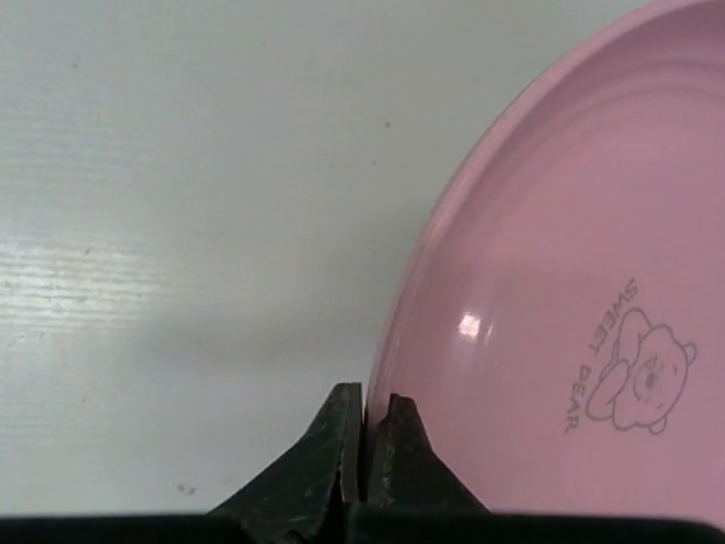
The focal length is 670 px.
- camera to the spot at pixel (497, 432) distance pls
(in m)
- 0.164 meters.
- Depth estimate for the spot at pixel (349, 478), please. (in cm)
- The depth is 9.3 centimeters.
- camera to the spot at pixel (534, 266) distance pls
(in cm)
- 16.2 centimeters from the camera.
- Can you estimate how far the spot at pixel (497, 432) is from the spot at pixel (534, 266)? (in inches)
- About 1.7 inches.
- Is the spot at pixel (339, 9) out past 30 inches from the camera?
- no
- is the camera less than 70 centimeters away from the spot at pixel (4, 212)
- yes
